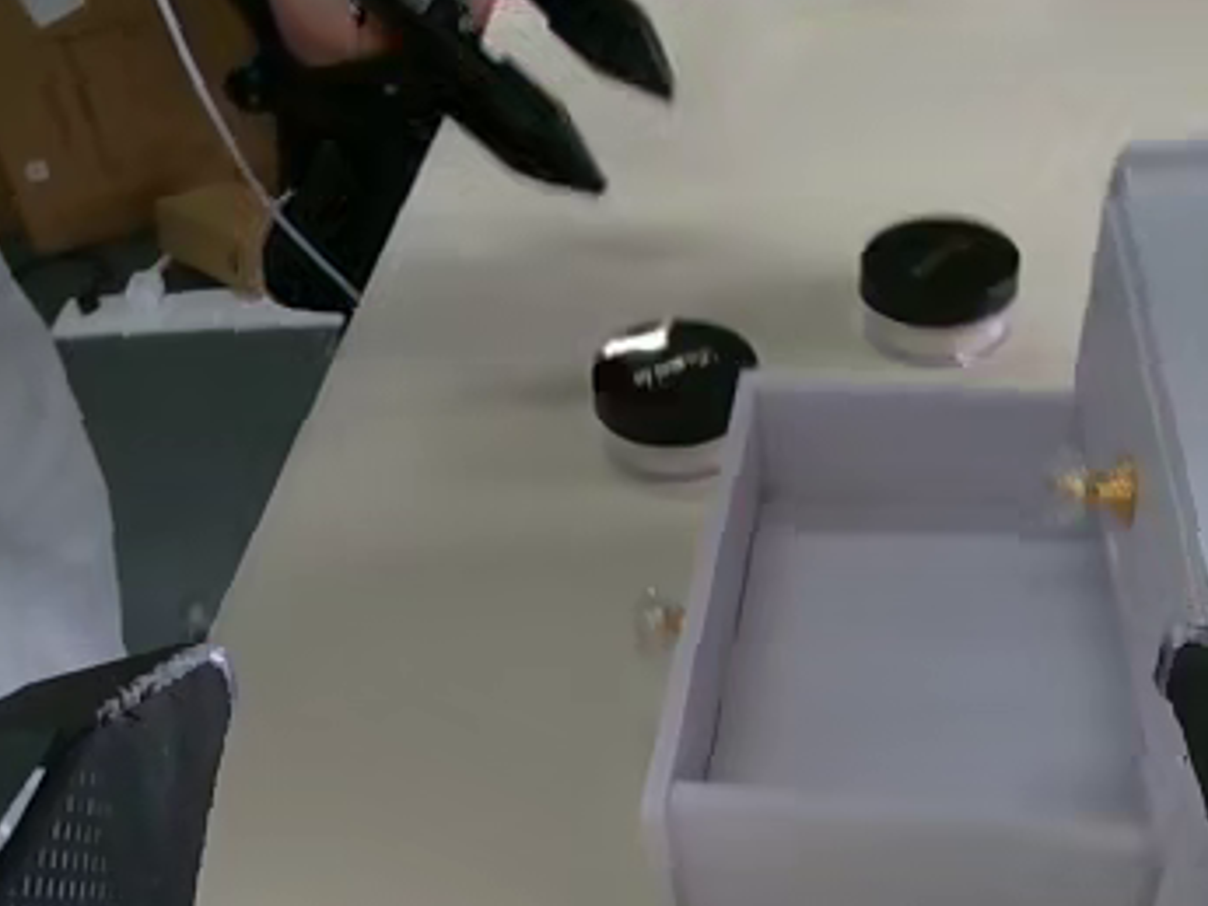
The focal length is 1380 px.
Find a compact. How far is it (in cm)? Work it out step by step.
Location: (667, 376)
Opposite edges: (674, 320), (674, 477)
Apparent size = 477 - 320 = 157 px
Physical size: about 5.1 cm
Depth = focal length * physical size / apparent size = 1380 * 5.1 / 157 = 44.8 cm
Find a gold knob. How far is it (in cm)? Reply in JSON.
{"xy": [1111, 491], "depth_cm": 28.8}
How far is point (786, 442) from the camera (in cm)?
38.0
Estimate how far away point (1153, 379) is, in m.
0.273
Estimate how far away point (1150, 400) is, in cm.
27.2
